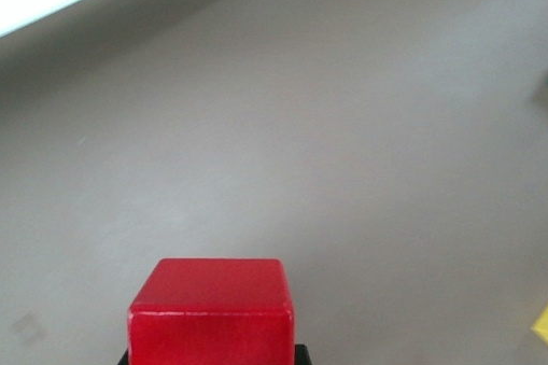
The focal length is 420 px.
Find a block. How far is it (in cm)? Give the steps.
Position in the image: (210, 321)
Opposite edges: (129, 355), (293, 355)
Apparent size = 293 − 129 = 164 px
Physical size ≈ 4.8 cm
Depth = focal length × physical size ÷ apparent size = 420 × 4.8 ÷ 164 = 12.3 cm
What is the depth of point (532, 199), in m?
0.48
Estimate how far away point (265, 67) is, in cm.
45.9
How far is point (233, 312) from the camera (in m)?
0.12
